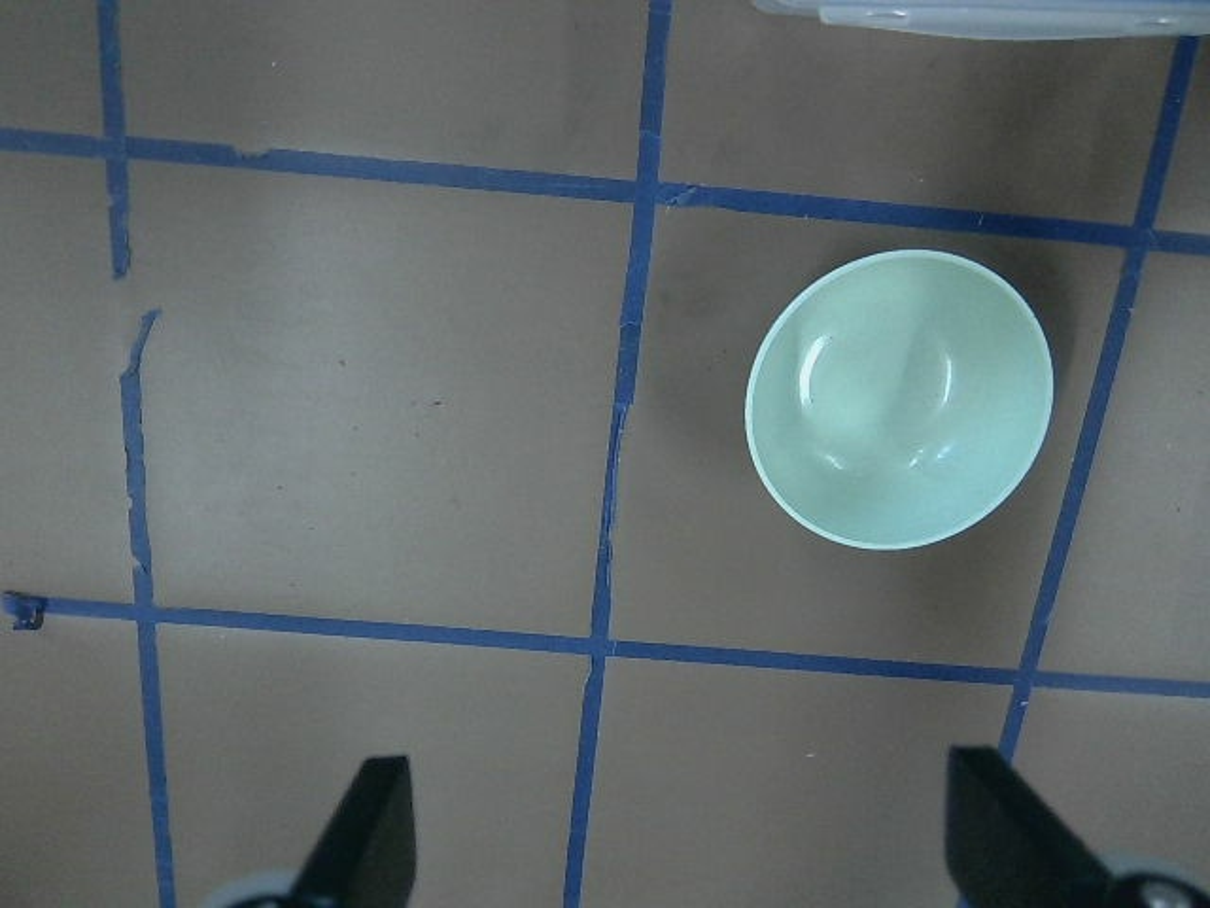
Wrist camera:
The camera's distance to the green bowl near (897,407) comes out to 440 mm.
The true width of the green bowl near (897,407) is 133 mm.
